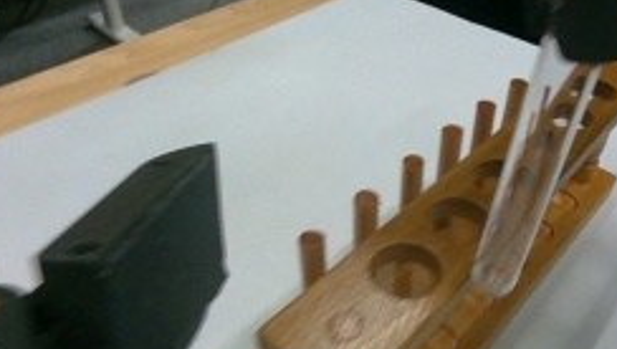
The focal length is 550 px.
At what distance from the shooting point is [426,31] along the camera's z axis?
1.591 feet

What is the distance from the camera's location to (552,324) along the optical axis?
250mm

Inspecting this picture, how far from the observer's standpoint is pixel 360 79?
421 mm

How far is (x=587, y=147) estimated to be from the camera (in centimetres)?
21.8

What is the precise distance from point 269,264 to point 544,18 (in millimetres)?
203

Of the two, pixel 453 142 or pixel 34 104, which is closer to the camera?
pixel 453 142

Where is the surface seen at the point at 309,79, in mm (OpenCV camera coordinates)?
(2, -73, 422)

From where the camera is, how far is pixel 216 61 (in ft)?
1.46

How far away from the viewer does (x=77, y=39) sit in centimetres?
177.9

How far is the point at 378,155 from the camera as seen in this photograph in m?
0.35

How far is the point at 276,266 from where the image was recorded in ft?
0.93

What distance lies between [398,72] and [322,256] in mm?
262

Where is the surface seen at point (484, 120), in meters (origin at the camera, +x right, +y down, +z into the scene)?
(0.087, -0.027, 0.262)

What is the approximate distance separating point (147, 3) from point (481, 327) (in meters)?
1.96

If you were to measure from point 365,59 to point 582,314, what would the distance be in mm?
267

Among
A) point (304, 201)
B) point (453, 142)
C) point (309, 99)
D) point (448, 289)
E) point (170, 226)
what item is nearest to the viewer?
point (170, 226)

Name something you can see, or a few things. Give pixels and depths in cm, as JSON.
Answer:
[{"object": "wooden tube rack", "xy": [441, 244], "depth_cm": 17.7}]

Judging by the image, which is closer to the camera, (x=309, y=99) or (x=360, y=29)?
(x=309, y=99)
